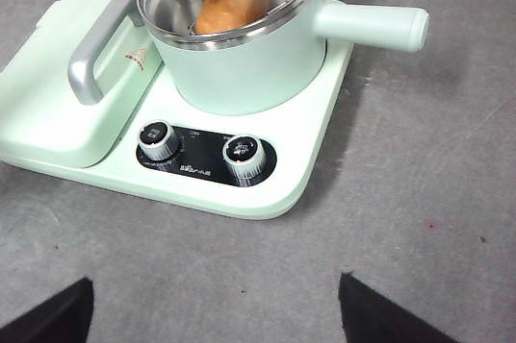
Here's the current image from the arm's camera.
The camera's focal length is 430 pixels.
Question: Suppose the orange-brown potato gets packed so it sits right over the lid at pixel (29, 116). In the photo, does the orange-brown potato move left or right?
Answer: Left.

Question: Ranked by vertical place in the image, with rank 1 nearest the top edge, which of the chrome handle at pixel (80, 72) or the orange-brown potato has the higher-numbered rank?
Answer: The chrome handle.

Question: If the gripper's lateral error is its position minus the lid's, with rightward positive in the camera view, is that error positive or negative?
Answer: Positive.

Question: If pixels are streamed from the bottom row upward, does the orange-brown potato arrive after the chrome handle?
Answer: Yes.

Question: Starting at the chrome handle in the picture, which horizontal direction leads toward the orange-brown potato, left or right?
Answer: Right.

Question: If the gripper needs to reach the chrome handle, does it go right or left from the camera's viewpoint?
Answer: Left.

